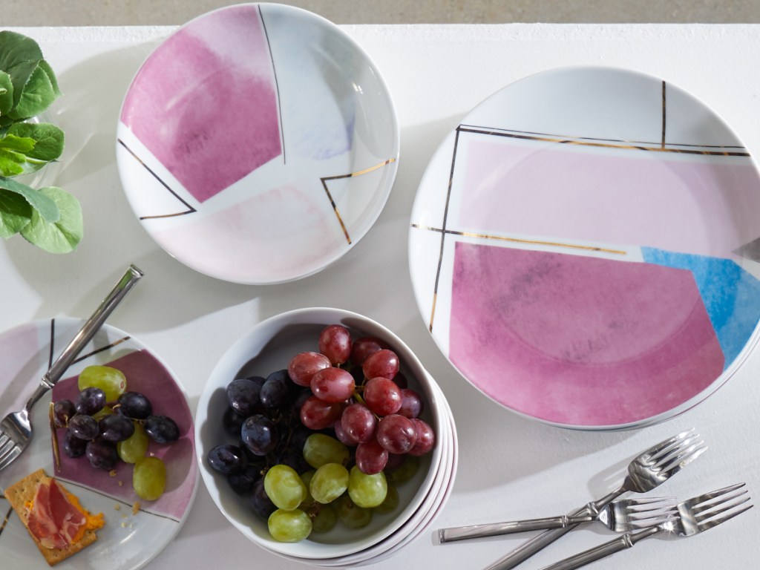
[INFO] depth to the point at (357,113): 74.2 centimetres
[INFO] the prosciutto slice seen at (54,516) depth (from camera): 73.0 centimetres
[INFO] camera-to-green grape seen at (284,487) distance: 65.1 centimetres
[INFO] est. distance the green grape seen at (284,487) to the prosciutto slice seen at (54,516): 18.8 centimetres
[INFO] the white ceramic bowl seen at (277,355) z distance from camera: 72.8 centimetres
